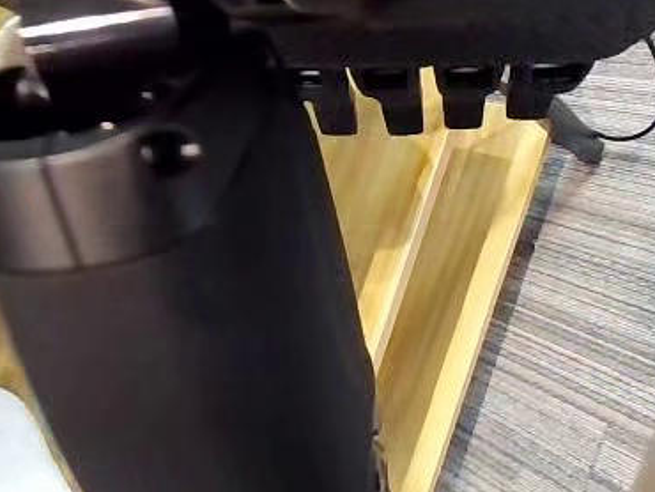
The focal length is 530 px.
Could you estimate how far the spot at pixel (611, 78) is from the camera? [cm]

approximately 56.8 centimetres

What's the range from the camera to the spot at pixel (613, 137)? [cm]

approximately 55.9 centimetres

How far back from the lens is the spot at pixel (622, 103)? [cm]

approximately 55.7 centimetres

Let me know the depth of the spot at pixel (647, 163). [cm]

approximately 53.2 centimetres

Is the separation between the spot at pixel (622, 96) and the camera under 120 centimetres?

yes

What's the camera's distance to the spot at pixel (590, 315)? [cm]

approximately 56.0 centimetres

From where this photo was taken, how far away is the spot at pixel (429, 436)? [cm]

approximately 56.9 centimetres

